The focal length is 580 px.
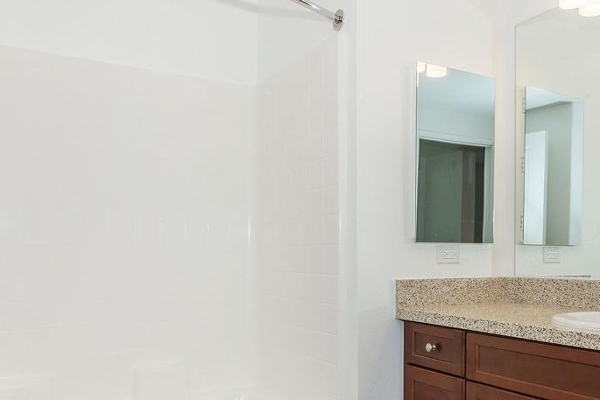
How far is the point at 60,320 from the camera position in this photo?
2576mm

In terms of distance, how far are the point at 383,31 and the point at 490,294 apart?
116 centimetres

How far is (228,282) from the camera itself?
2.93 m

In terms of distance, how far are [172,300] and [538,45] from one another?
6.51 ft

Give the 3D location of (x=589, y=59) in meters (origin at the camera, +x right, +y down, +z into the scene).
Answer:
(1.12, -0.54, 2.22)

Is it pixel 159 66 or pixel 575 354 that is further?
pixel 159 66

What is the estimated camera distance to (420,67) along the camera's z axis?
2311 mm

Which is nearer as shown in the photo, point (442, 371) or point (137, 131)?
point (442, 371)

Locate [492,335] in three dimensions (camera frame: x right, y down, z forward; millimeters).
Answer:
(610, 429, 1770)

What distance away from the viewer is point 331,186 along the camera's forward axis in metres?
2.32

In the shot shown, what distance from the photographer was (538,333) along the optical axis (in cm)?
159

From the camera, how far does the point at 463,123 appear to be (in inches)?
94.4

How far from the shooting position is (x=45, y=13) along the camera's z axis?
270 centimetres

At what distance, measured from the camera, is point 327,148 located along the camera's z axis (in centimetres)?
236

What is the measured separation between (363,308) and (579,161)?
1021 millimetres

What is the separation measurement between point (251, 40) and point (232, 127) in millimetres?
470

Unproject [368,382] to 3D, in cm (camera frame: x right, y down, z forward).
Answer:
(26, 69, 212)

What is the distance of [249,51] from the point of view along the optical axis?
313cm

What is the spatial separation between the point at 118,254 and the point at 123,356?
47 centimetres

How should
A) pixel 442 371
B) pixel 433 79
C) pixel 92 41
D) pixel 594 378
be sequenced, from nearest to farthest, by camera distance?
pixel 594 378, pixel 442 371, pixel 433 79, pixel 92 41

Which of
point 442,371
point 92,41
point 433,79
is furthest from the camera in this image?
point 92,41

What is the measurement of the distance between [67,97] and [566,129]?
211cm
